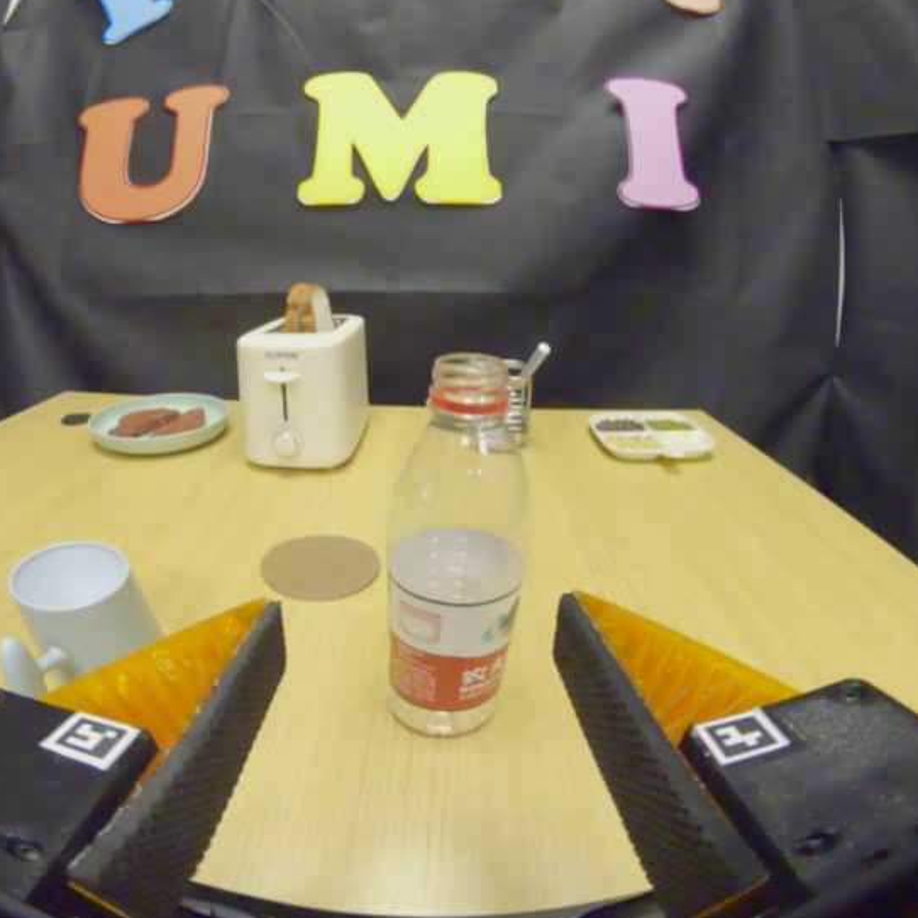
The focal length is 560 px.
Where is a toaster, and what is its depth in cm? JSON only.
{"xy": [305, 368], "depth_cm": 56.9}
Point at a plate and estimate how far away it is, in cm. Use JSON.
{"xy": [176, 402], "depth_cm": 80.0}
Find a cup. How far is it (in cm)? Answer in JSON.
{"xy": [71, 583], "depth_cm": 26.3}
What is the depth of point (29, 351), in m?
0.986
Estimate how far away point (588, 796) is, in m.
0.196
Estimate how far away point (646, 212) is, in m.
0.860
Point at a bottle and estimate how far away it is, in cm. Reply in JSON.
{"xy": [456, 558], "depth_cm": 20.6}
